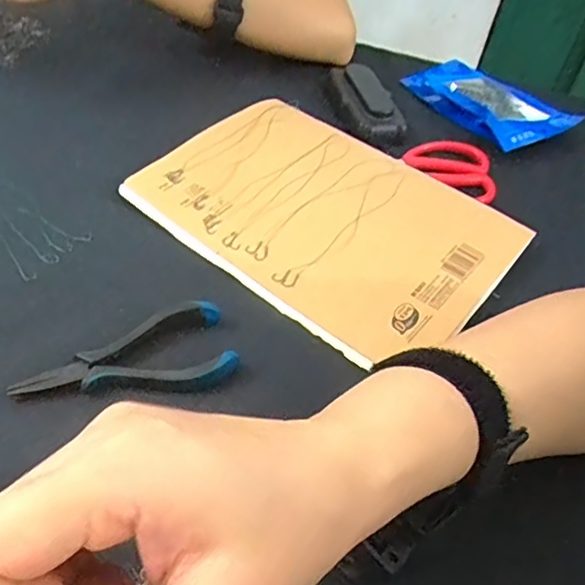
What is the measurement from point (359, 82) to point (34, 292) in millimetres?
350

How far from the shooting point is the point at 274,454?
0.181 meters

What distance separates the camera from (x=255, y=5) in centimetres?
61.0

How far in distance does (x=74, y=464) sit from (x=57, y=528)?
0.051ft

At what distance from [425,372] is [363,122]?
13.43 inches

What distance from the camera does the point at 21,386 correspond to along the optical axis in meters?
0.319

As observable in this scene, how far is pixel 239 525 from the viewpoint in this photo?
0.160 metres

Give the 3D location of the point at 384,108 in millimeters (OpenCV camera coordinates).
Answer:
(84, -168, 529)

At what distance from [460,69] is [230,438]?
55.7cm

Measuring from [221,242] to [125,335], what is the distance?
103 mm

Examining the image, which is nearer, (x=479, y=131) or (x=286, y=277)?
(x=286, y=277)

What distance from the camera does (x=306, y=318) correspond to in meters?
0.375

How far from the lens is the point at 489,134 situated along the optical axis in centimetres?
54.0

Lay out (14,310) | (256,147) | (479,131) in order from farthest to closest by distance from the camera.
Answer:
(479,131) → (256,147) → (14,310)

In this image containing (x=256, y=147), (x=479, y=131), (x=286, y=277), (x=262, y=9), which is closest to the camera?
(x=286, y=277)

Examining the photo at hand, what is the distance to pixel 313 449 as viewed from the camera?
0.191m

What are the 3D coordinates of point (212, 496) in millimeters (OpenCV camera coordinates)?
(-22, 56, 159)

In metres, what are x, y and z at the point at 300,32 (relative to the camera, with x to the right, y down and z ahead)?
(0.008, -0.272, 0.609)

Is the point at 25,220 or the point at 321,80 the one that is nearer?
the point at 25,220

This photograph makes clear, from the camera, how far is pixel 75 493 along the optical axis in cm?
14.4

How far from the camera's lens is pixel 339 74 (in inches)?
22.20

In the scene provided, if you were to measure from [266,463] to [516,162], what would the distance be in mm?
519

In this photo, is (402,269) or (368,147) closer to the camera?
(402,269)
